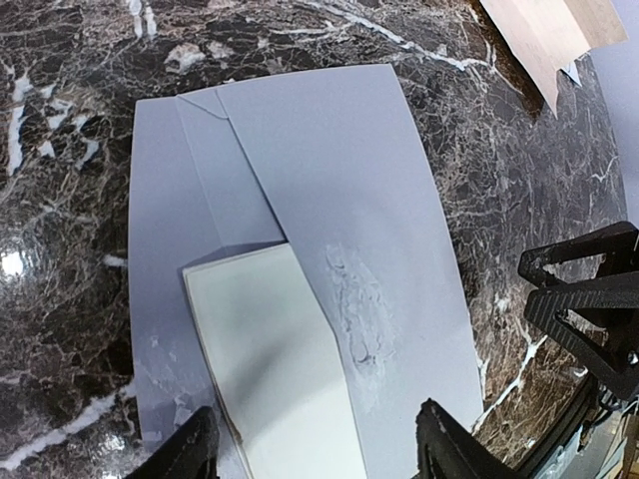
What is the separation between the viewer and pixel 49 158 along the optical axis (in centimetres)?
9.4

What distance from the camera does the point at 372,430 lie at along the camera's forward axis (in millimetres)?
148

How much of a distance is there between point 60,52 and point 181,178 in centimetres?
7.4

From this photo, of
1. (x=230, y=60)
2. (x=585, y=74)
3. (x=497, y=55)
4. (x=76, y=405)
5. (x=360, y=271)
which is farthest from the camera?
(x=585, y=74)

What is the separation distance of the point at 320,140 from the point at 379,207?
0.04 m

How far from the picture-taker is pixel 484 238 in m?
0.19

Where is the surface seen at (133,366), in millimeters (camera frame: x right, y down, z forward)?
(-63, 45, 105)

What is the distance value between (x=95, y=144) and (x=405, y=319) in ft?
0.50

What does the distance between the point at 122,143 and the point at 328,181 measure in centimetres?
8.3

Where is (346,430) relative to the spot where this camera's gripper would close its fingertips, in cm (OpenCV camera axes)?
(1.4, 3.3, 4.9)

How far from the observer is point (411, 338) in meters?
0.16

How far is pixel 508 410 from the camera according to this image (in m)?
0.21

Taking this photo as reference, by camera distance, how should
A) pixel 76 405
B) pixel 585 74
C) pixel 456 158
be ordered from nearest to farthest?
pixel 76 405, pixel 456 158, pixel 585 74

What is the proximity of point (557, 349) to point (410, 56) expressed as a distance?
272 millimetres

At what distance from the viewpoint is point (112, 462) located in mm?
98

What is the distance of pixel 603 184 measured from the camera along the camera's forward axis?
32.5 centimetres

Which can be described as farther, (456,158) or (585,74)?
(585,74)

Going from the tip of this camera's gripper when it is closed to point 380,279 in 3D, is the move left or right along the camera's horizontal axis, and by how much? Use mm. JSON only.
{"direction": "right", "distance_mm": 29}

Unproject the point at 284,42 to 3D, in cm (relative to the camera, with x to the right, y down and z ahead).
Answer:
(-1.2, -8.8, 13.5)

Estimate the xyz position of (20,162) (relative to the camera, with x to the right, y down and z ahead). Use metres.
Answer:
(-0.103, -0.028, 0.088)

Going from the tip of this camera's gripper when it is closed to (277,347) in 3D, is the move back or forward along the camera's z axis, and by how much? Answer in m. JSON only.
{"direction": "forward", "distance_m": 0.036}

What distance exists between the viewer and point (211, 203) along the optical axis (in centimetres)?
12.0

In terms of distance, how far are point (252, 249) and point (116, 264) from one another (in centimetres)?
5.0

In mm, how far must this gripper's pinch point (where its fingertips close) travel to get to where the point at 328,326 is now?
51

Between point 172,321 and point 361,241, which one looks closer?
point 172,321

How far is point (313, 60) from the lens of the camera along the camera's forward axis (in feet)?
0.46

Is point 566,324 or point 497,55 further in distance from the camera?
point 497,55
